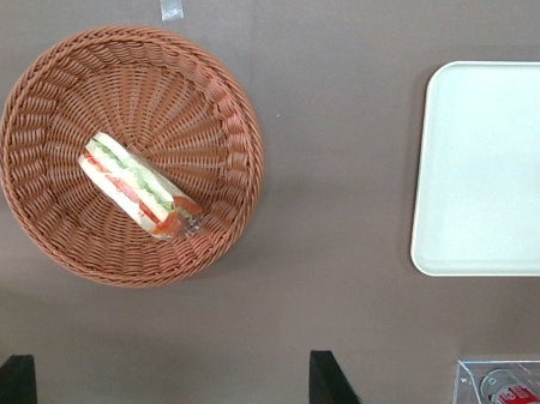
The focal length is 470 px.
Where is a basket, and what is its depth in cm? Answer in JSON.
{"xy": [57, 110], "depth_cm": 54.5}
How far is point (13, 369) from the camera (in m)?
0.13
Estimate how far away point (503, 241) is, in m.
0.58
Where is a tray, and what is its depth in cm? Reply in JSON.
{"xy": [501, 170], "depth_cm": 56.3}
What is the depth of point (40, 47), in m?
0.55
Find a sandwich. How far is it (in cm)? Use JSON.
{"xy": [137, 186], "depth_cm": 47.5}
